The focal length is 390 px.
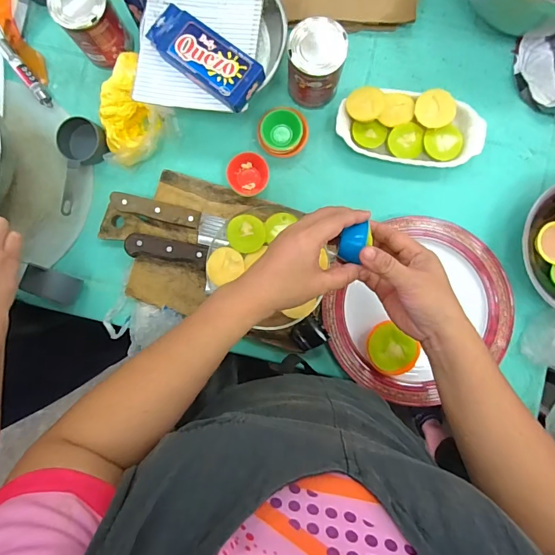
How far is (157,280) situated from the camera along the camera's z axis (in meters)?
0.549

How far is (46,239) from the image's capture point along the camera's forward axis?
561 mm

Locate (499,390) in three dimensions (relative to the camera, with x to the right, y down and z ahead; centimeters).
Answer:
(19.2, 9.7, 35.1)

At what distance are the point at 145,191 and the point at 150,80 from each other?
0.520ft

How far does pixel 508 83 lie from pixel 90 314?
695 millimetres

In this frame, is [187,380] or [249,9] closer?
[187,380]

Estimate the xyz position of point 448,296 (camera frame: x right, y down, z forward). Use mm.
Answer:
(161, 17, 375)

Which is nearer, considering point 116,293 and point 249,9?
point 249,9

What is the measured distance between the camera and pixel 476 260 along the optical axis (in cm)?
54.0

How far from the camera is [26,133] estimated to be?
553 millimetres

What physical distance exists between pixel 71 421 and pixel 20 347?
29.8 cm

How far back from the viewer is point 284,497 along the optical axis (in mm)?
233

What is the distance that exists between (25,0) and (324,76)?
1.492 feet

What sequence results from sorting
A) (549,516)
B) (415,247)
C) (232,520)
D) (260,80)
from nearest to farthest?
(232,520), (549,516), (415,247), (260,80)

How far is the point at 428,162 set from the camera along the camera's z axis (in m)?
0.535

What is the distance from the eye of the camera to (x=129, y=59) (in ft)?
1.713

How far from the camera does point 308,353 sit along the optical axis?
567 mm

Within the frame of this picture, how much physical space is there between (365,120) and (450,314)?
0.298 meters

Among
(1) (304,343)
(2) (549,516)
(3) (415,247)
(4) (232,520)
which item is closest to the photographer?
(4) (232,520)

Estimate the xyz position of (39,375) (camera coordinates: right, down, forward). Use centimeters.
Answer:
(-35.2, 14.3, 58.0)

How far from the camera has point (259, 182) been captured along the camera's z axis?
0.550 metres

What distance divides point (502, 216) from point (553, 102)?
175 mm

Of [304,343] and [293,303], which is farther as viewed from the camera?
[304,343]
